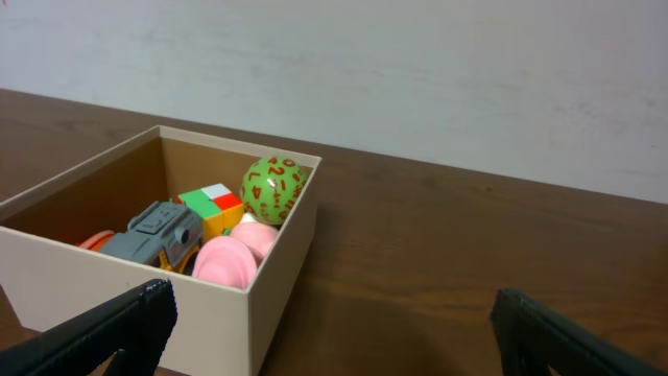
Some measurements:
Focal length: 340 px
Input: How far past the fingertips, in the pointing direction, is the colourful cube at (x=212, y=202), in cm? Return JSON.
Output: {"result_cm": 22.6}
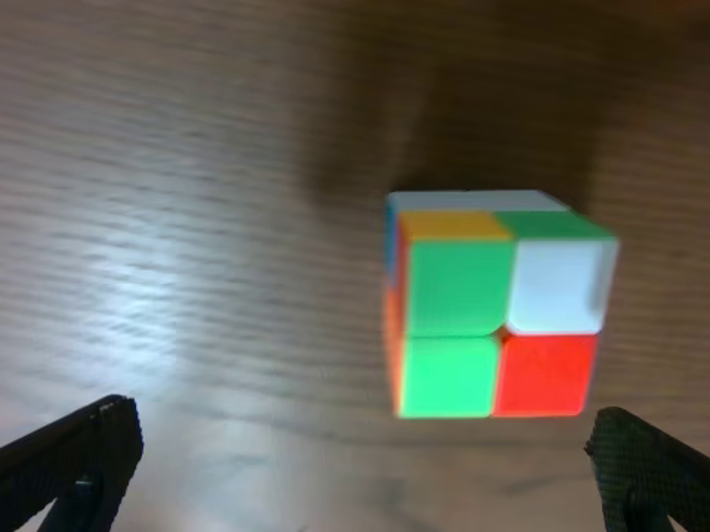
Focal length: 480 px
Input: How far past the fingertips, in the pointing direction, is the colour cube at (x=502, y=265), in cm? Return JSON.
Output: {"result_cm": 2.8}
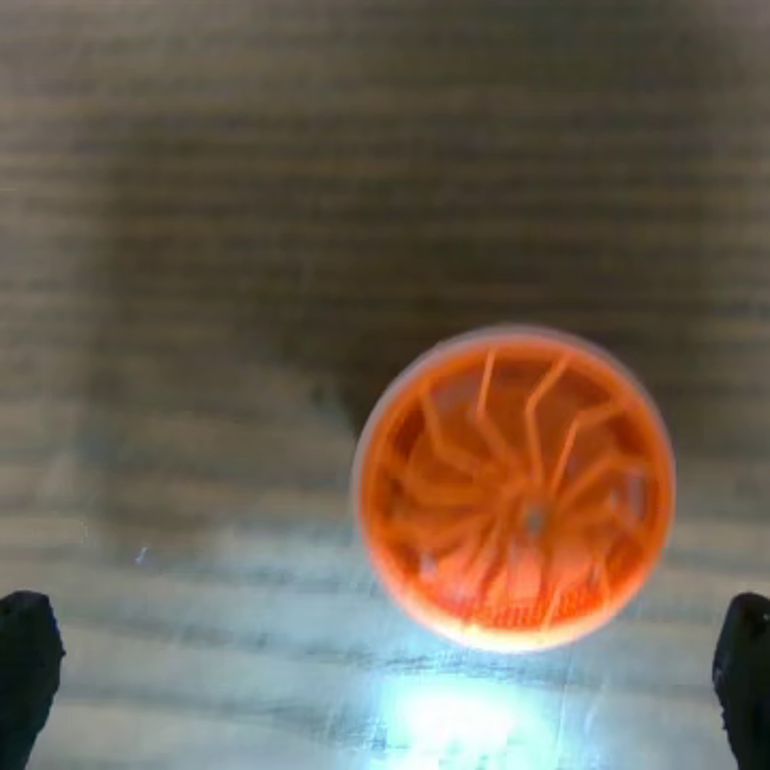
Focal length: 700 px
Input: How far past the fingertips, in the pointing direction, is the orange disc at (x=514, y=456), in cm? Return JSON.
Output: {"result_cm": 2.1}
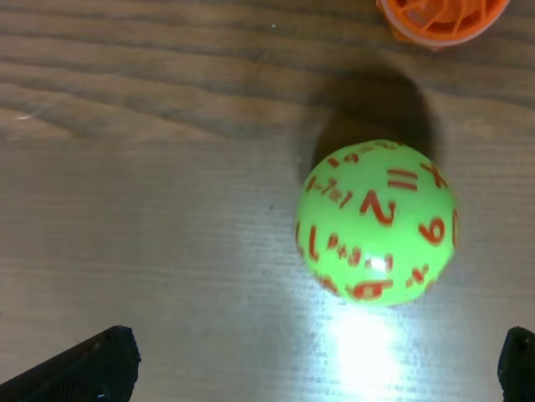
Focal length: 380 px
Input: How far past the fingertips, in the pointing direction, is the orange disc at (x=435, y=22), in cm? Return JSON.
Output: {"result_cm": 9.3}
